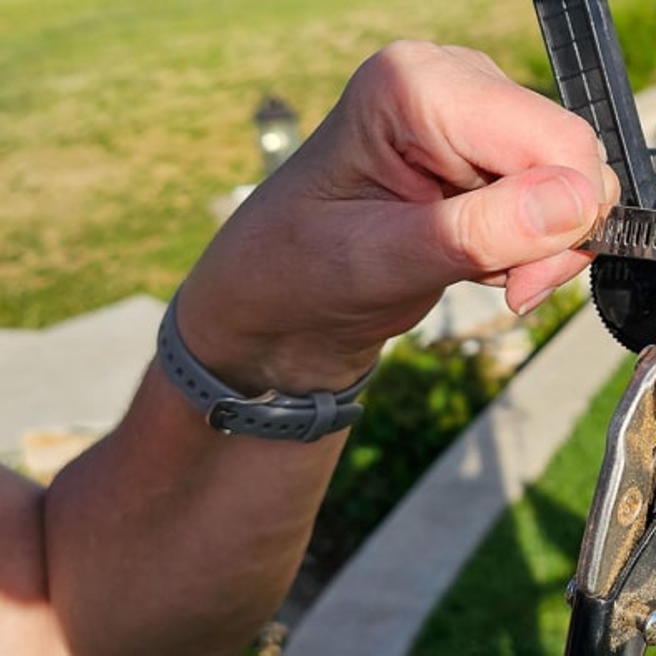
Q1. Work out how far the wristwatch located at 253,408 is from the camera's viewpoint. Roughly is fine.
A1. Somewhere near 68 cm.

